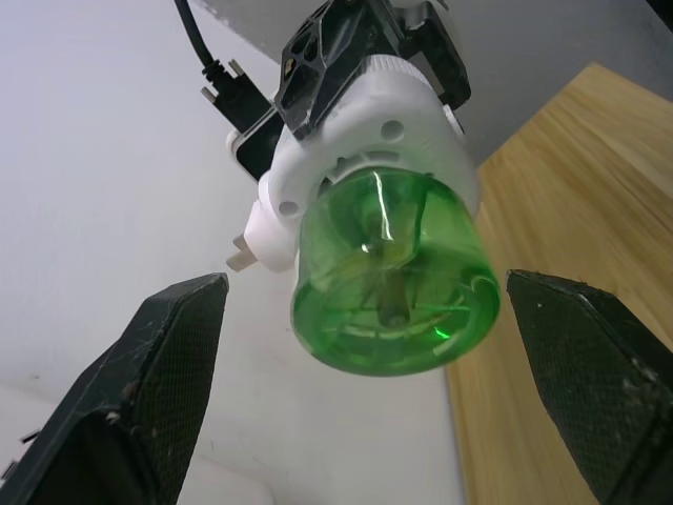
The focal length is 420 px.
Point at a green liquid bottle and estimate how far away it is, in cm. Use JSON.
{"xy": [398, 291], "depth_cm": 9.6}
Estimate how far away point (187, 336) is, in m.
0.076
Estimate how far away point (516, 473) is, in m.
0.298
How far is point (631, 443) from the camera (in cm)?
6.2
